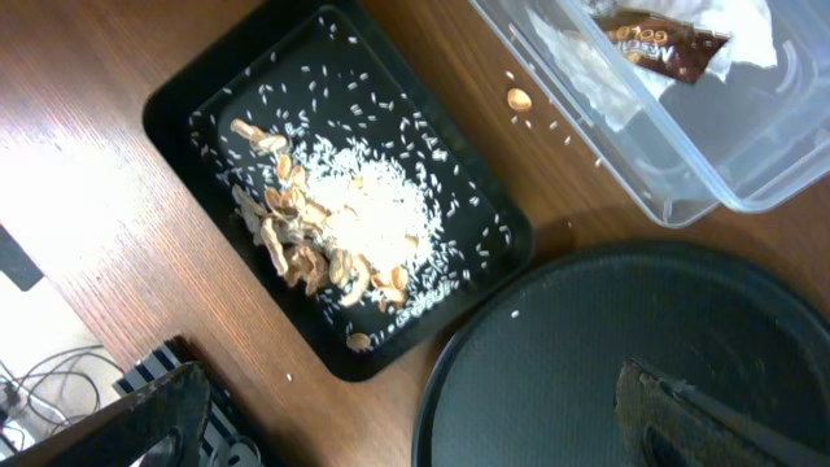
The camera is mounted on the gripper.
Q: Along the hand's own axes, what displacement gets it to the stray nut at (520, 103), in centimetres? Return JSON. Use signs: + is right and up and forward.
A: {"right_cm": 8.6, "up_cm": 1.7, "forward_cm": 28.6}
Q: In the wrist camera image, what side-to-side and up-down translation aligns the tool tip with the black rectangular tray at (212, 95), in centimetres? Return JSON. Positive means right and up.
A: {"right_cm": -16.9, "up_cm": 2.3}
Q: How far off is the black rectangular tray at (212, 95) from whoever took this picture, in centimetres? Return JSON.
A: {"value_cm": 34.7}
